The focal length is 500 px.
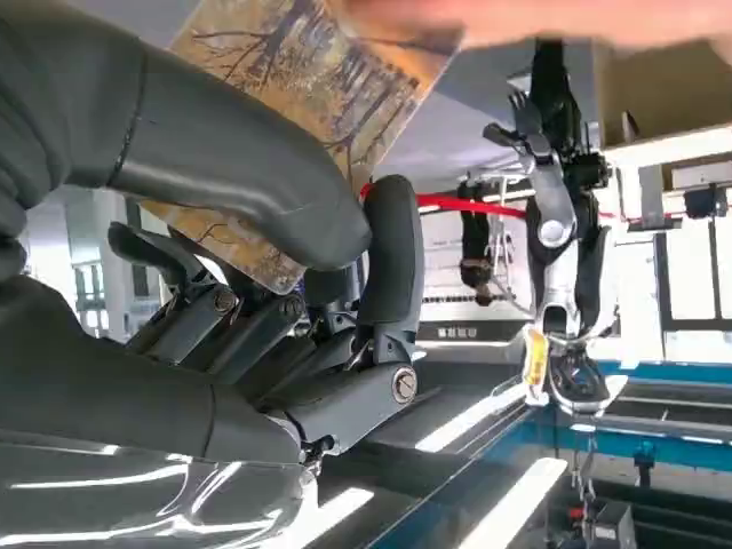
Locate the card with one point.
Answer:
(285,103)

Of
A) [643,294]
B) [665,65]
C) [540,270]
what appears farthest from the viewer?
[643,294]

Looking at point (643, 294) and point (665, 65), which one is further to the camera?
point (643, 294)

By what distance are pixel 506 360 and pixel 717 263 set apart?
331.3 centimetres

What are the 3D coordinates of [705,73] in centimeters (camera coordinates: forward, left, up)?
(234.1, -162.5, 96.2)

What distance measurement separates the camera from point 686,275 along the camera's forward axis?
7248 millimetres

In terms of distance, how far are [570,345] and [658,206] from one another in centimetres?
391.9

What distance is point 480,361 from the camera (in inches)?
322.73

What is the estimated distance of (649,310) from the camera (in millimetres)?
7580

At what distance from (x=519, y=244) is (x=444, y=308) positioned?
207.3 centimetres

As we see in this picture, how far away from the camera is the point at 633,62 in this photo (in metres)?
2.512

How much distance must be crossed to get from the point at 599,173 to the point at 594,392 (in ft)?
2.506

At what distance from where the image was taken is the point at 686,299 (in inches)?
285.89

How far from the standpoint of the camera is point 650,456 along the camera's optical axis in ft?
12.829

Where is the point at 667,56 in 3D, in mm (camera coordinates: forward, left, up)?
(2424, -1493, 1079)

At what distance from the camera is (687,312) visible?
7.256 metres

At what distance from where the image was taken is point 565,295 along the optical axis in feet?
5.073
